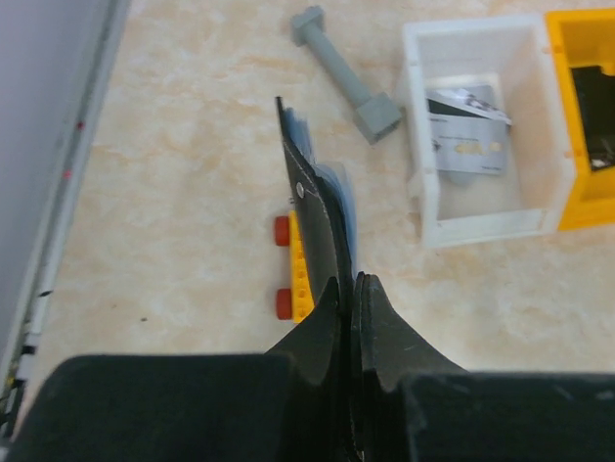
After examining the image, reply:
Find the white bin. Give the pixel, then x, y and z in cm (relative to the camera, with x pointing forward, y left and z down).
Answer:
(492, 225), at (34.2, -15.6, -0.4)

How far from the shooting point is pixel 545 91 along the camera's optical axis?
320mm

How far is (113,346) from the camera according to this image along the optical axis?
1.282 feet

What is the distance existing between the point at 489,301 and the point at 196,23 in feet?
1.284

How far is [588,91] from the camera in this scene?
38.4 cm

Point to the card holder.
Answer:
[316, 206]

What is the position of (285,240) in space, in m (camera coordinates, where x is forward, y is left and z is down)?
(0.368, 0.017, 0.008)

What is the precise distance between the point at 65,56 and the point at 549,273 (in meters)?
0.507

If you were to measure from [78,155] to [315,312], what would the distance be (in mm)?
390

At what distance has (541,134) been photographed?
333mm

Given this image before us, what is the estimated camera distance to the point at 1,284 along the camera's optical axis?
41.3 cm

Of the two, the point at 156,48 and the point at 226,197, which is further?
the point at 156,48

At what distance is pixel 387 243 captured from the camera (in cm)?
38.7

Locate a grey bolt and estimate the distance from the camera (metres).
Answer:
(343,69), 0.390 metres

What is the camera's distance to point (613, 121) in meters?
0.377

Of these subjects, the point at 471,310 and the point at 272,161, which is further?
the point at 272,161

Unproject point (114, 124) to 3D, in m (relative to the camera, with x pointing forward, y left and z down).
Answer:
(0.421, 0.181, -0.100)

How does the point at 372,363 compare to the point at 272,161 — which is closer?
the point at 372,363

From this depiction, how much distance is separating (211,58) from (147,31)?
0.230ft

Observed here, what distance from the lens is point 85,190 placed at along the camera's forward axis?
414 millimetres
